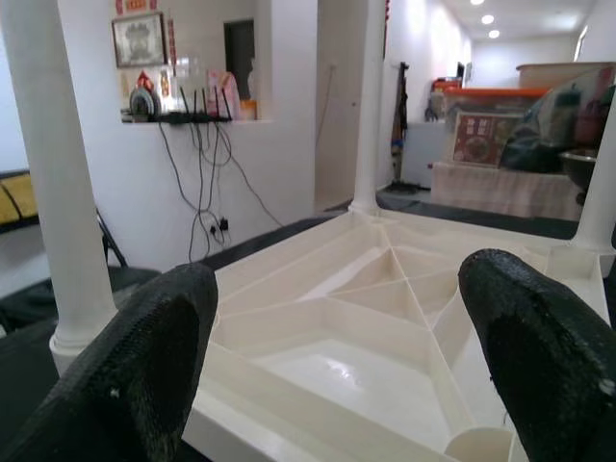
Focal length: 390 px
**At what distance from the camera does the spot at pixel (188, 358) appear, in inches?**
3.1in or so.

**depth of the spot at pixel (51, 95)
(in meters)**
I'd estimate 0.258m.

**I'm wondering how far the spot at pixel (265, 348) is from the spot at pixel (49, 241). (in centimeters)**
Estimated: 18.4cm.

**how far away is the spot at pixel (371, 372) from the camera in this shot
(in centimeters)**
Around 30.5cm.

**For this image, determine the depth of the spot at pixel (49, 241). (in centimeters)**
Approximately 27.2cm.

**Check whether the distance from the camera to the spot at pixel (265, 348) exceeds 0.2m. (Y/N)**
Y

